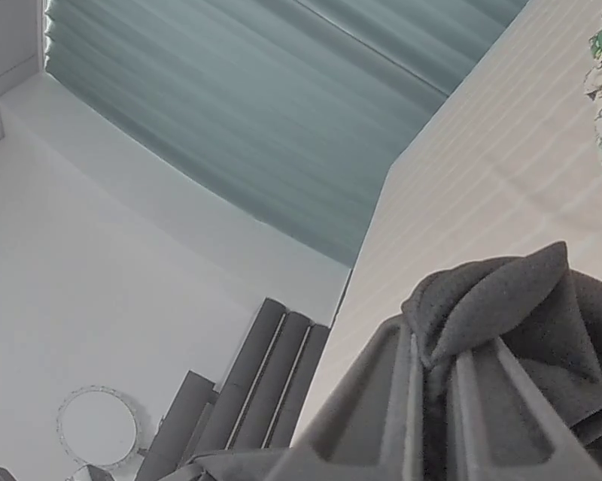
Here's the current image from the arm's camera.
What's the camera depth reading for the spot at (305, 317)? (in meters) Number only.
2.76

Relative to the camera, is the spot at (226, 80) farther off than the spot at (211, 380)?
no

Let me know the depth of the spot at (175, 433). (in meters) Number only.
2.24

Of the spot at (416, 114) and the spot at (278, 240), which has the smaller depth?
spot at (416, 114)

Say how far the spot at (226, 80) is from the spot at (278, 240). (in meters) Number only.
1.22

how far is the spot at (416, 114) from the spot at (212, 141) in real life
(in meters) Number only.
1.36

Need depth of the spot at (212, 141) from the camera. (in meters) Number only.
2.53

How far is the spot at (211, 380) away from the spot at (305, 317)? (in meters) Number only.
0.72

